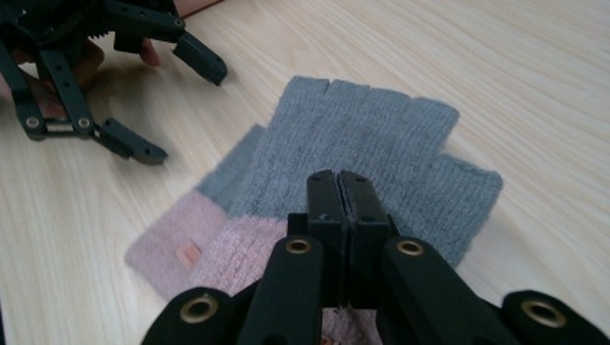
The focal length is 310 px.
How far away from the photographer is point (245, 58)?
0.268m

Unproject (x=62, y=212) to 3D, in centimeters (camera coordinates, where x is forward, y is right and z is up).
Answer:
(20.6, -16.1, -2.6)

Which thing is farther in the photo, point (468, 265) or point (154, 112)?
point (154, 112)

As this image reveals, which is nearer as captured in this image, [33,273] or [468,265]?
[468,265]

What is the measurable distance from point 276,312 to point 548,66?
0.274m

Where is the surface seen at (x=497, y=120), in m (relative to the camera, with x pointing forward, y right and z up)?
(0.208, 0.129, 0.035)

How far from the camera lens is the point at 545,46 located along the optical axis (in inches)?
9.37

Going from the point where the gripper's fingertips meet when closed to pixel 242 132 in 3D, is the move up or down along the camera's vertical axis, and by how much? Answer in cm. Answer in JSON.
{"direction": "up", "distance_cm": 3.5}

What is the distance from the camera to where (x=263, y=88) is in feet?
0.807

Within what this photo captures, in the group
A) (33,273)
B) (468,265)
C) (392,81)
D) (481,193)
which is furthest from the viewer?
(392,81)

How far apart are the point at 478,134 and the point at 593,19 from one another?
0.514ft

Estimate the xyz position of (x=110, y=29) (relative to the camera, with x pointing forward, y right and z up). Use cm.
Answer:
(20.9, -13.1, 9.6)

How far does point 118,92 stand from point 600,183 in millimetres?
346

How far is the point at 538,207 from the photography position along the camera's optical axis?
0.574 ft

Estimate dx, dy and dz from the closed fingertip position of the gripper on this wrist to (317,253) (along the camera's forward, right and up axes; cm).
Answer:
(-4.5, -0.6, -1.1)

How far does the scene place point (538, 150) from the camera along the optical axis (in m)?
0.193

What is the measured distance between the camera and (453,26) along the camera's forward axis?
10.29 inches

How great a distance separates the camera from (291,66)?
25.6cm

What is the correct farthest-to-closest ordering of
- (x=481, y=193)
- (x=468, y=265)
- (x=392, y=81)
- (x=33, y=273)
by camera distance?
(x=392, y=81)
(x=33, y=273)
(x=468, y=265)
(x=481, y=193)

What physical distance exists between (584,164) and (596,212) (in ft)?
0.102

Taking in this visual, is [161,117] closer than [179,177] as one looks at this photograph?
No

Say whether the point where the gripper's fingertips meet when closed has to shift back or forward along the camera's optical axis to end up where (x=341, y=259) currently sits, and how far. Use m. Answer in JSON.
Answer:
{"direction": "back", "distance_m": 0.036}

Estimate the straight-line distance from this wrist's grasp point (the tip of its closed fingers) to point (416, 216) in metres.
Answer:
0.046

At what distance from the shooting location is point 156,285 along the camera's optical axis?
0.173 metres

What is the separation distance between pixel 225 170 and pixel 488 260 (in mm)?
163

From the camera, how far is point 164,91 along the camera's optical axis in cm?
25.7
